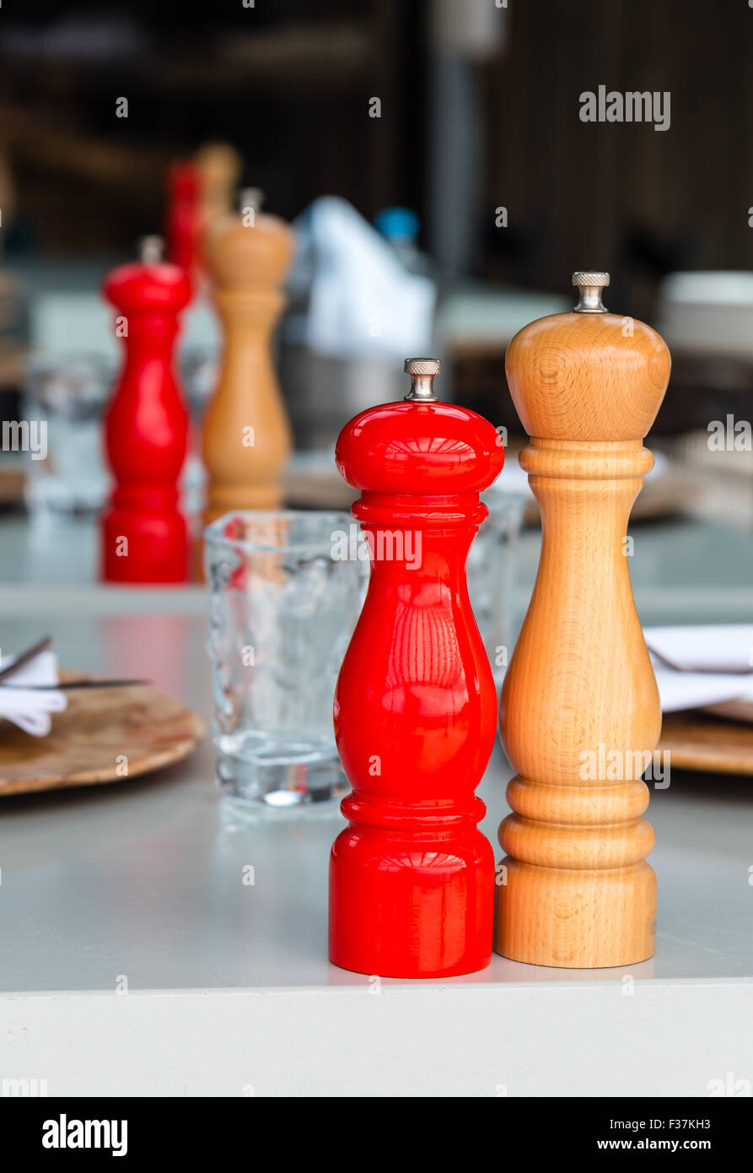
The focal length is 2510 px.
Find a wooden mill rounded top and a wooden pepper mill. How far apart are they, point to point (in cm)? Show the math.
Wooden mill rounded top: pixel (588, 372), depth ≈ 75.4 cm
Wooden pepper mill: pixel (579, 647), depth ≈ 77.5 cm
Offset in the image plane ≈ 8.3 cm
Depth offset = 77.5 - 75.4 = 2.1 cm
Straight-line distance = sqrt(offset in the image plane^2 + depth offset^2) = sqrt(8.3^2 + 2.1^2) = 8.6 cm
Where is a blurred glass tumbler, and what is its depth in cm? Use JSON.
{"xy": [279, 651], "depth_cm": 95.8}
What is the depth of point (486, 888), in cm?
77.2
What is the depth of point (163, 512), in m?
1.374
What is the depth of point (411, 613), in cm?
76.1
